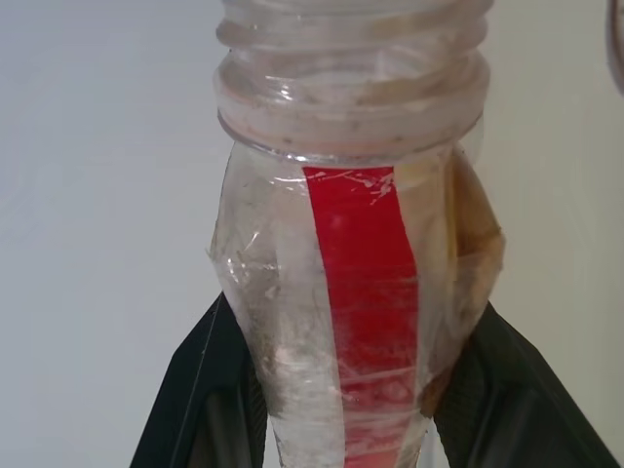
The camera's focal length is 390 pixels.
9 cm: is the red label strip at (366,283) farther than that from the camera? No
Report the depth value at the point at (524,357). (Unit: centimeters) 6.4 cm
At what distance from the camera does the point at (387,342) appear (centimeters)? 6.4 cm
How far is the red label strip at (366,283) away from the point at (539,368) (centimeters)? 3.3 cm
